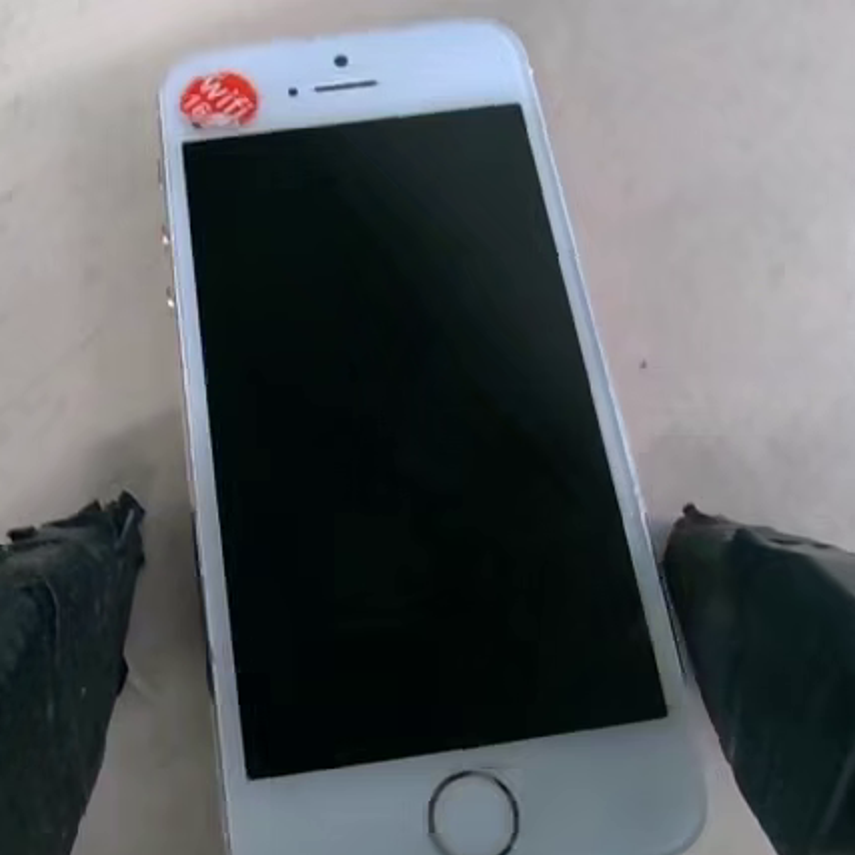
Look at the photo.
The side of the image the small red sticker must move toward to reach the white smartphone is the right.
Vertical direction in the photo, the small red sticker to the white smartphone: down.
